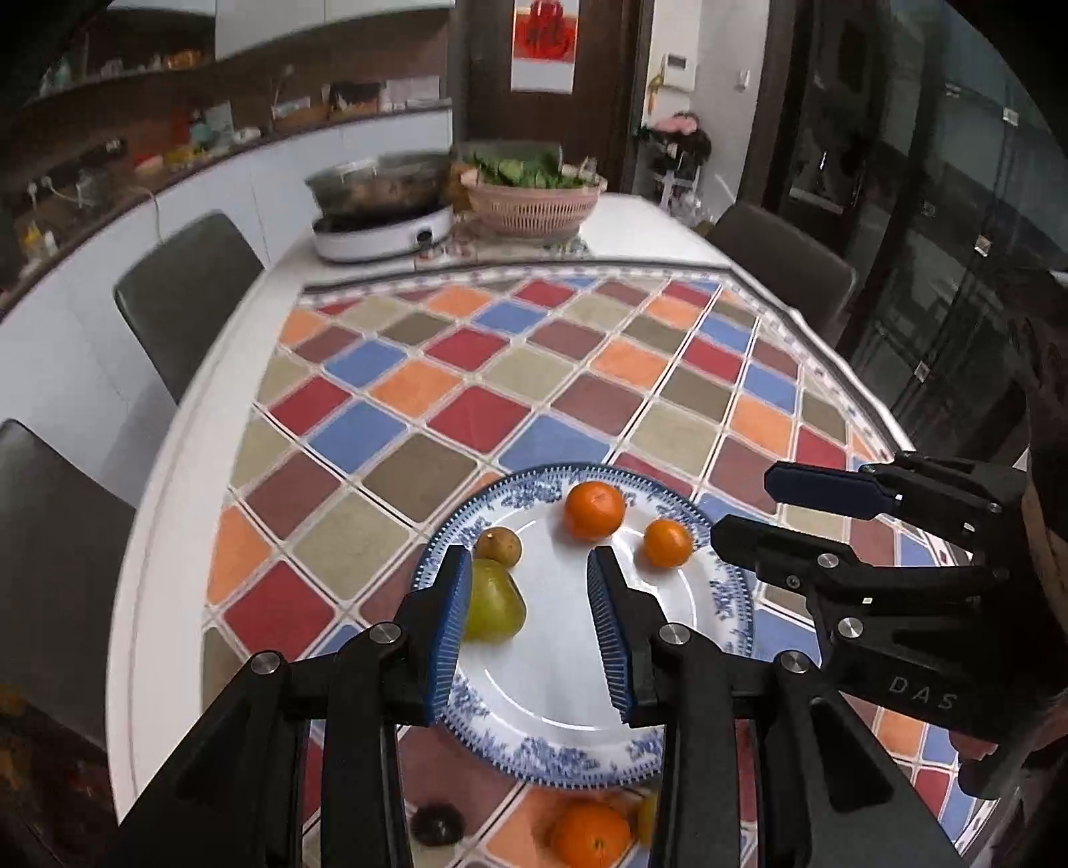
Would you say the bright orange at (595, 507) is wider than 3 inches?
A: Yes
B: No
B
Take the bright orange at (595, 507) as the reference point: in the frame, is the blue-and-white plate at (528, 703) up or down from it?
A: down
B: up
A
